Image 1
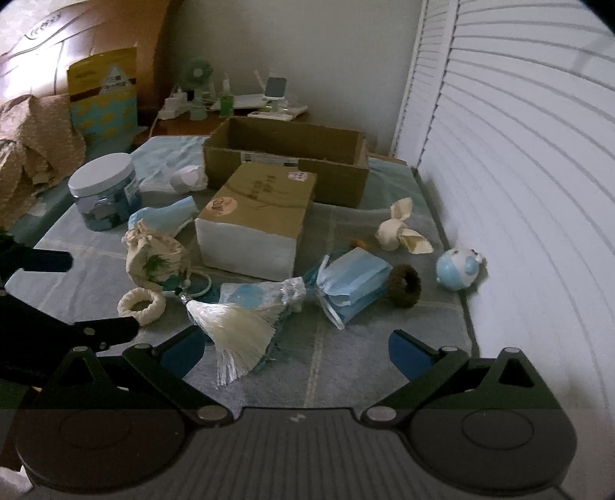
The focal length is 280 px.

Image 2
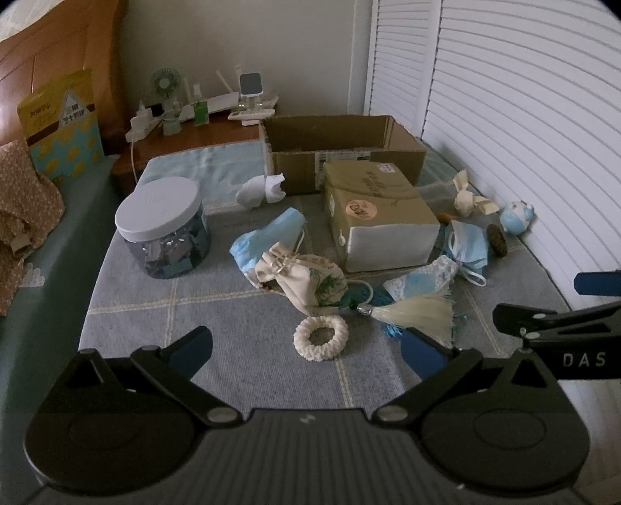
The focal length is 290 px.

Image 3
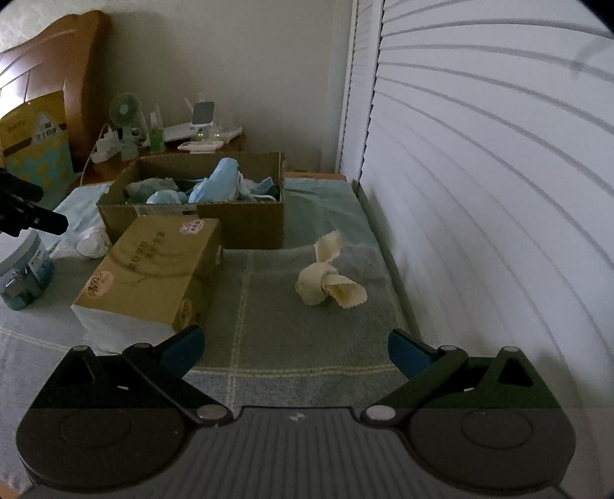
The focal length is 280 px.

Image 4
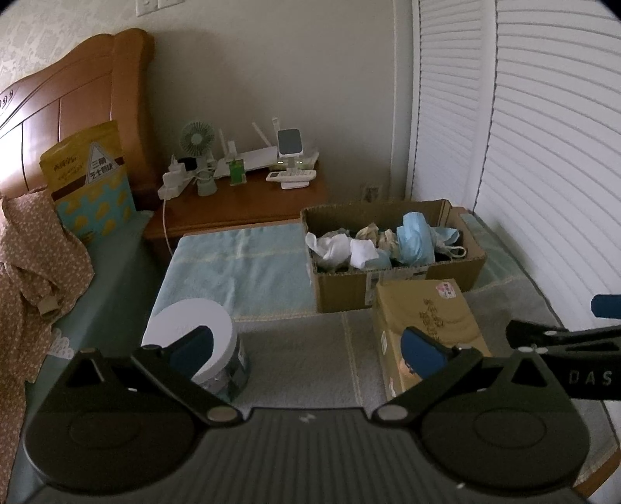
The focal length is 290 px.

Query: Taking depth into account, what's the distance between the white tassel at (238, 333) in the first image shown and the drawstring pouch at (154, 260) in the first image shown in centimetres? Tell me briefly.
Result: The distance is about 10.4 cm.
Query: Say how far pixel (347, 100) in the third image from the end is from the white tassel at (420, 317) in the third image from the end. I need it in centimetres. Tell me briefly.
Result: They're about 100.5 cm apart.
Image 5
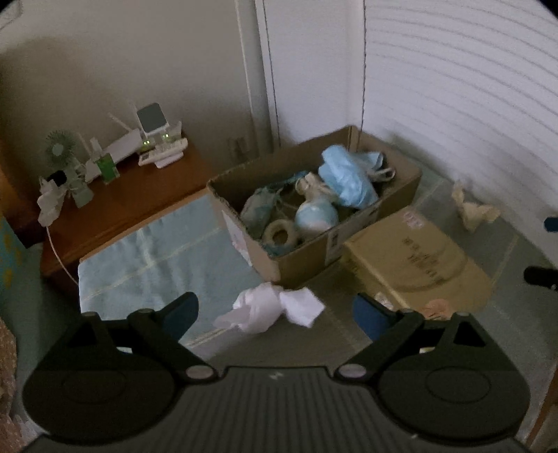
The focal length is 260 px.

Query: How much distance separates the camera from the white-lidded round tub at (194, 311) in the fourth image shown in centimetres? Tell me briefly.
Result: Maybe 27.5 cm.
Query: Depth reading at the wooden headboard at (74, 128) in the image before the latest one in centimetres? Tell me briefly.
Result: Approximately 65.7 cm.
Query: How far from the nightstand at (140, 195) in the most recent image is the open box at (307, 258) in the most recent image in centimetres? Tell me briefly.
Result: approx 44.0 cm
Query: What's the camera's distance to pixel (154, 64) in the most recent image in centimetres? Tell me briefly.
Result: About 60.9 cm from the camera.
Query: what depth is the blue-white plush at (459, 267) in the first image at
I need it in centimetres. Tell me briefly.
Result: 26.2 cm.
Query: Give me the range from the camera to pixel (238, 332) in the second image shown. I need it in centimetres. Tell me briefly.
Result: I'd estimate 24.8 cm.
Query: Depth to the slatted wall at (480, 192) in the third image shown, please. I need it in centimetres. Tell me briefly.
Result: Roughly 16.6 cm from the viewpoint.
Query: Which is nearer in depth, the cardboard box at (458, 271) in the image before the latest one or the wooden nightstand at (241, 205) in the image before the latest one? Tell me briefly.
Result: The cardboard box is in front.
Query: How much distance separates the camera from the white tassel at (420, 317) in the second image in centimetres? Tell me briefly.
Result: That's 23.6 cm.
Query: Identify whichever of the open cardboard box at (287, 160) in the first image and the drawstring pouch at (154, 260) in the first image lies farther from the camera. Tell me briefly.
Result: Farther: the open cardboard box
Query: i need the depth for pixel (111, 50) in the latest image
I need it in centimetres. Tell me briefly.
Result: That's 50.1 cm.
